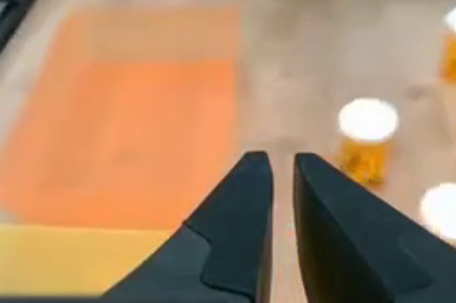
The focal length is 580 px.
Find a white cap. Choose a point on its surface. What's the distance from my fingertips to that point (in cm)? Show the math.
Where the fingertips would meet: at (284, 181), depth: about 11.0 cm
White cap: at (366, 118), depth: about 46.1 cm
Forward = object depth - fingertip depth = 46.1 - 11.0 = 35.1 cm
Right of the fingertips: about 9.8 cm
Down from the fingertips: about 1.1 cm
Distance = sqrt(forward^2 + right^2 + down^2) = sqrt(35.1^2 + 9.8^2 + 1.1^2) = 36.5 cm
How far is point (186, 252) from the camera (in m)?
0.07
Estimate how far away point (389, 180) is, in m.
0.49
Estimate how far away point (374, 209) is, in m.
0.08
